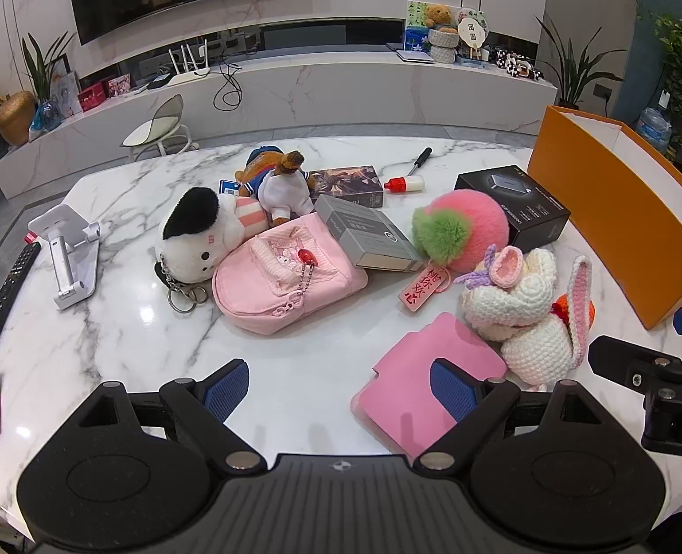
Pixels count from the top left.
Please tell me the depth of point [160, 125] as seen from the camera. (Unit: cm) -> approx. 108.6 cm
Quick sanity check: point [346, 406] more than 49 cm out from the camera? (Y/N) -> N
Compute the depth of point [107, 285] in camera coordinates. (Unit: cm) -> approx. 30.8 cm
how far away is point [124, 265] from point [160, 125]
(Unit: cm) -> approx. 107.6 cm
